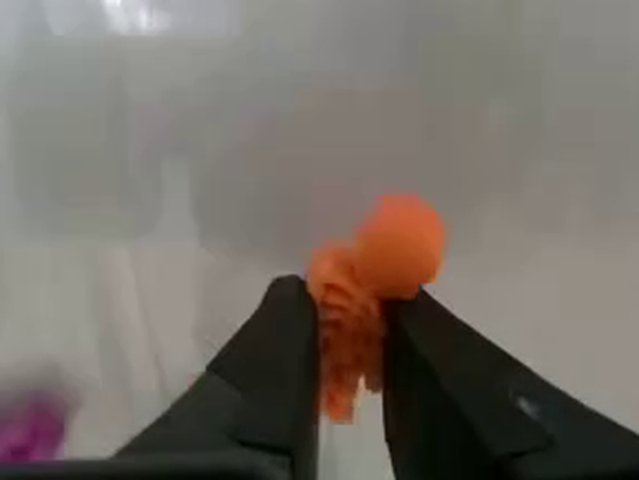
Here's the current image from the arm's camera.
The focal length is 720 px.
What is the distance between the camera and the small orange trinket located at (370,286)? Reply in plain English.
Around 9.4 cm.
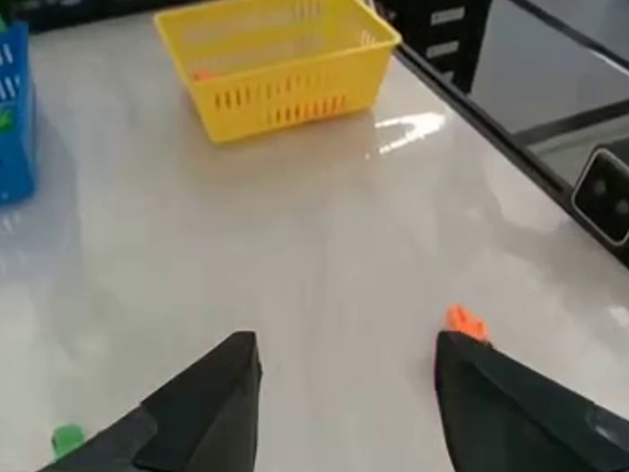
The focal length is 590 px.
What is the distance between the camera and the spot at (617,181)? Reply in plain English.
Around 33.9 cm.
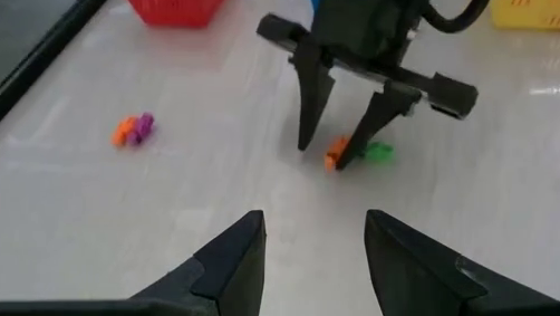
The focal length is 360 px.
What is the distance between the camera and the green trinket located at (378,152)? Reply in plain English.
Around 32.5 cm.
